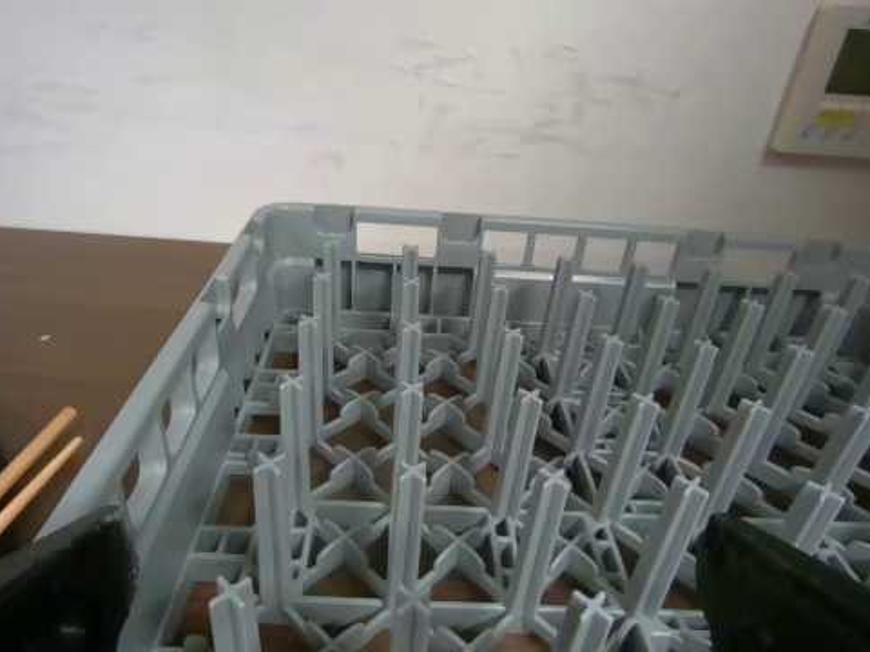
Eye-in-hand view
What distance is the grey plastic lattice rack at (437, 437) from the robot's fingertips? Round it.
0.27 meters
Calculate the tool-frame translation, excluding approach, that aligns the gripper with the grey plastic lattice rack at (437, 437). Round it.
right: 0.01 meters, down: 0.14 meters
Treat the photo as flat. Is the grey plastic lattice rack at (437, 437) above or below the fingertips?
above
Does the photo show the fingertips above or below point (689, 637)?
above
